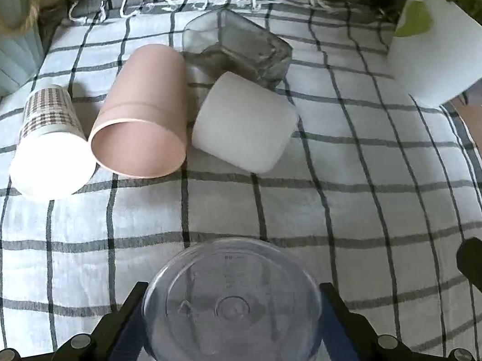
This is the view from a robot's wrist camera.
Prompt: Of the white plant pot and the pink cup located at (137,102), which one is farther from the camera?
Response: The white plant pot is the more distant one.

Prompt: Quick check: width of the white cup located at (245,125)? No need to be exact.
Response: Somewhere near 7 cm.

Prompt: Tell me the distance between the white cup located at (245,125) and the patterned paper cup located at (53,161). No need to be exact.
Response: roughly 15 cm

